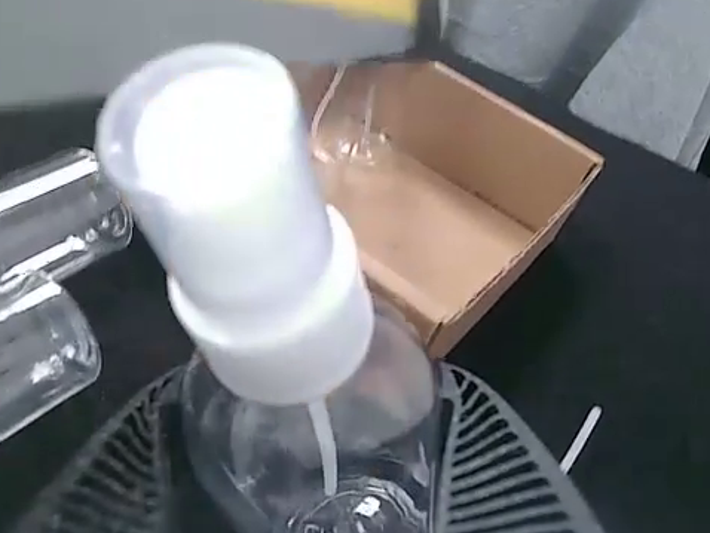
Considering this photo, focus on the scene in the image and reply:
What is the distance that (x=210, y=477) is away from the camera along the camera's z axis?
0.334 ft

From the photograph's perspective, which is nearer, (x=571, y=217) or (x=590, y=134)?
(x=571, y=217)

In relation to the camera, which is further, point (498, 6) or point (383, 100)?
point (498, 6)

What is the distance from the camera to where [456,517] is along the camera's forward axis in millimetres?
91

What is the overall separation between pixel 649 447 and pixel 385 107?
195mm

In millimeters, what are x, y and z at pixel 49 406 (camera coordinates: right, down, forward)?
(-94, 43, 205)

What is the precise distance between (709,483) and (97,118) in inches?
11.58

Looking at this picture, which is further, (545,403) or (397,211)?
(397,211)

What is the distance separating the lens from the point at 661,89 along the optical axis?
0.615m

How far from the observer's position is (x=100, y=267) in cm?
25.1

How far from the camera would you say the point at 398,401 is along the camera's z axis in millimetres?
106

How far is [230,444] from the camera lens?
0.331ft

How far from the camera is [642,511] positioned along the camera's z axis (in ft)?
0.777

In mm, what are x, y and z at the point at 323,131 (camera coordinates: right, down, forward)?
(-16, -66, 330)

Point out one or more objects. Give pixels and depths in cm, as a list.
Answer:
- bottle (357,429): 10.2 cm

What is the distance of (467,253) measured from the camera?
0.305 meters

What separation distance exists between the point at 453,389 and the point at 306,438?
3.0cm

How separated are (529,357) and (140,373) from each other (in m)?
0.149
